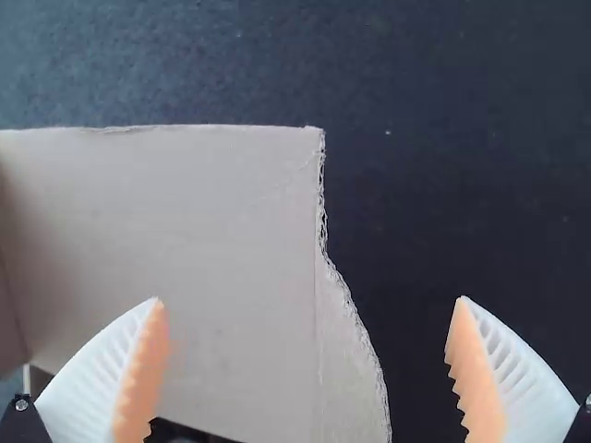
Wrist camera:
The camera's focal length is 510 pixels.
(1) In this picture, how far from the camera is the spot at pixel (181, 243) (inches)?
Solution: 7.7in
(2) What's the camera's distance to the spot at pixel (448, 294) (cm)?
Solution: 26.1cm
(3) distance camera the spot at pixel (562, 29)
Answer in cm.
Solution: 25.2cm
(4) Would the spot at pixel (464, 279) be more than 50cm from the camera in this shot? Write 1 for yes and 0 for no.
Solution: 0
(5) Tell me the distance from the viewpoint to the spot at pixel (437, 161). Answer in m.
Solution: 0.270m
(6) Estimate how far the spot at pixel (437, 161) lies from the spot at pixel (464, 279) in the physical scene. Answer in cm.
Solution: 6.6cm
